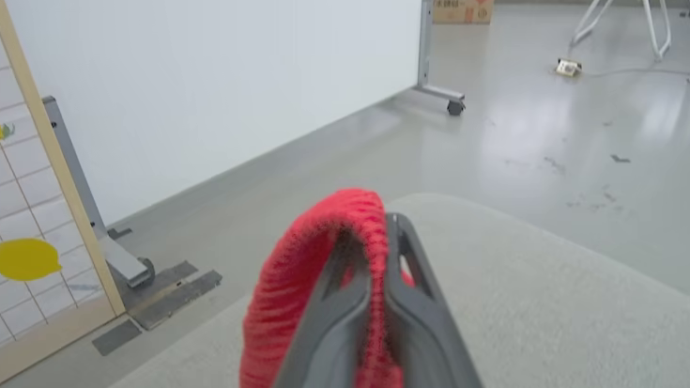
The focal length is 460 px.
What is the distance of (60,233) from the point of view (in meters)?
0.721

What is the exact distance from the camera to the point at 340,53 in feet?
4.132

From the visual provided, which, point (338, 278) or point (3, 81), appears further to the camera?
point (3, 81)

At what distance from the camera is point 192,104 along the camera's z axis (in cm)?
99.4

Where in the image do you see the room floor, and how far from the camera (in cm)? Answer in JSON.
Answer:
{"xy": [652, 158], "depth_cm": 139.9}

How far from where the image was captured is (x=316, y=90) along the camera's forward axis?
125.0cm

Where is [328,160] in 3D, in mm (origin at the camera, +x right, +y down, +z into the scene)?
(-50, -103, 1364)

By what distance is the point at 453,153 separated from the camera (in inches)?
55.65

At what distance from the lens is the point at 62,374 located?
2.493 feet

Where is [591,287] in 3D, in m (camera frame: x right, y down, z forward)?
(0.247, 0.093, 0.448)

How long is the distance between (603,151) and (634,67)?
2.990ft

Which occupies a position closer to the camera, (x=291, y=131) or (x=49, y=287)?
(x=49, y=287)

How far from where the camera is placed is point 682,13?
111.30 inches

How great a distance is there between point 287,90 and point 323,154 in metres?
0.270

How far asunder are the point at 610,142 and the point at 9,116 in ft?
5.186

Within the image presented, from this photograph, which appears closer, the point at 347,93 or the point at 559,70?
the point at 347,93

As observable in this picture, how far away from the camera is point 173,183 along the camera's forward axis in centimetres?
103.6

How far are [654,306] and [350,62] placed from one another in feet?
3.409
